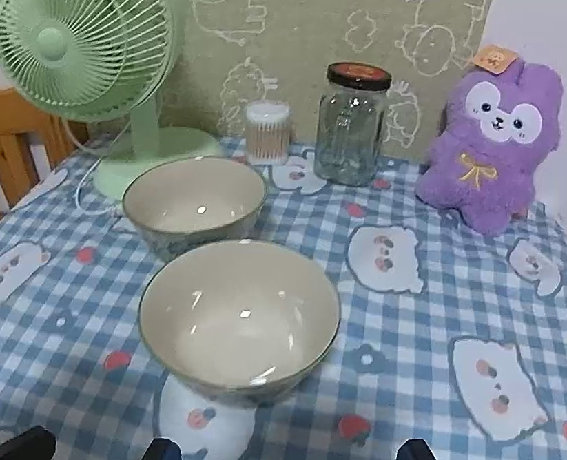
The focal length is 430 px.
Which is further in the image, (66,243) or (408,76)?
(408,76)

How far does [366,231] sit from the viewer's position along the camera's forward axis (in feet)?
1.46

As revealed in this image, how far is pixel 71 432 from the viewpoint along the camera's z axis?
24.8 cm

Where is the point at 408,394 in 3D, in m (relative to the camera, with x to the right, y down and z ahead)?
(0.094, 0.119, 0.288)

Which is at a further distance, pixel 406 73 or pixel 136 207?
pixel 406 73

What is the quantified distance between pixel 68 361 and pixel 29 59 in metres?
0.29

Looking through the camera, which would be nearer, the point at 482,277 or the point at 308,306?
the point at 308,306

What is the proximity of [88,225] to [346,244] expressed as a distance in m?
0.28

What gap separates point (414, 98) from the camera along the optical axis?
0.52 m

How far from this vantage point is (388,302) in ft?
1.19

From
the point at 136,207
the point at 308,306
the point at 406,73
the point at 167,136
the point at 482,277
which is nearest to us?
the point at 308,306

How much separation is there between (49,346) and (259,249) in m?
0.20

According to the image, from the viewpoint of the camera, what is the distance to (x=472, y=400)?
28.4cm

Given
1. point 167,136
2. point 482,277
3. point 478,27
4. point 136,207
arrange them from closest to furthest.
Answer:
point 136,207 < point 482,277 < point 478,27 < point 167,136

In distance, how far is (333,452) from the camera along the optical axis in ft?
0.82

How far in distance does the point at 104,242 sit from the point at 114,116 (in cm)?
13.5

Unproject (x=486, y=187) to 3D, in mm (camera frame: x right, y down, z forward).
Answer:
(223, -58, 436)

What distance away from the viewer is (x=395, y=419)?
270 mm

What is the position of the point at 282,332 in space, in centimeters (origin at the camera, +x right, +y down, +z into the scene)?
(-0.1, 7.2, 29.3)

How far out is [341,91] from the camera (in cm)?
45.2

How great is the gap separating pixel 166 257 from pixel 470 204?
1.093ft

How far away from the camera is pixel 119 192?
48.0 centimetres

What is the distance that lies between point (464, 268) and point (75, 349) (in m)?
0.37
